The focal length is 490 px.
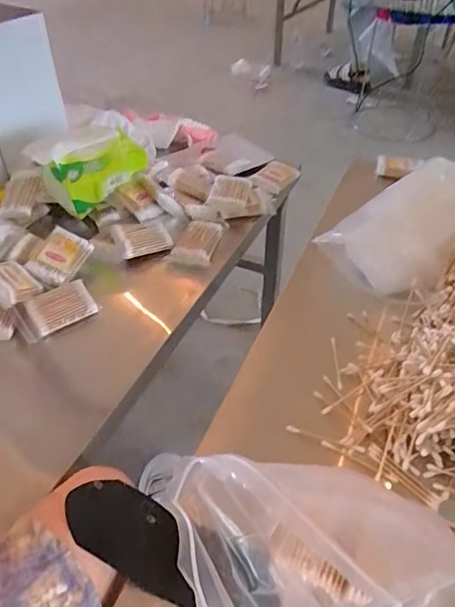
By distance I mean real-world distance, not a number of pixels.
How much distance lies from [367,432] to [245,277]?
3.050 feet

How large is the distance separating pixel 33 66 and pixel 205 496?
2.564 feet

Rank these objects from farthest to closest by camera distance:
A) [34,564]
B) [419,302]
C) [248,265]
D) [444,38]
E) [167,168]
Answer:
[444,38] → [248,265] → [167,168] → [419,302] → [34,564]

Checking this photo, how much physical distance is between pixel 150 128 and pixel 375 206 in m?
0.484

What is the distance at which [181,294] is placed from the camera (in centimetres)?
67.2

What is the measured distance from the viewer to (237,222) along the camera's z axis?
2.477 feet

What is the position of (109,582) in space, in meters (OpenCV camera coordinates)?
(-0.089, 0.210, 0.366)

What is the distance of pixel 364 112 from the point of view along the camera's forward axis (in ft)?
7.914

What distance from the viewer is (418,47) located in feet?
6.551

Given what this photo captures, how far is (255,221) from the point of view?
2.500 ft

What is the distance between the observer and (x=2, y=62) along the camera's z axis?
76.5 cm

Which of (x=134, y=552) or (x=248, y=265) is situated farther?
(x=248, y=265)

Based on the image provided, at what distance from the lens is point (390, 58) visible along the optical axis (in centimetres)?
213.7

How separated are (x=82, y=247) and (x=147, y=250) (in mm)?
87

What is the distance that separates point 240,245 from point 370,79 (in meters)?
1.975

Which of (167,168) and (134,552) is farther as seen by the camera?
(167,168)

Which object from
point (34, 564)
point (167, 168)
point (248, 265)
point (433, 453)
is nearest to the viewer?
point (34, 564)

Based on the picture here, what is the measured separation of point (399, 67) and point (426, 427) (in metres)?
2.169

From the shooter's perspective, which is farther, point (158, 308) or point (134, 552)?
point (158, 308)

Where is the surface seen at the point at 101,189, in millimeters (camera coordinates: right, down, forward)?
(-178, -161, 688)

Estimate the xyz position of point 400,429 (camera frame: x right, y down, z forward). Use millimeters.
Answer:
(157, 114, 441)

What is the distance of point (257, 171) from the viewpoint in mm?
850

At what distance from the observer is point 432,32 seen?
1.910m
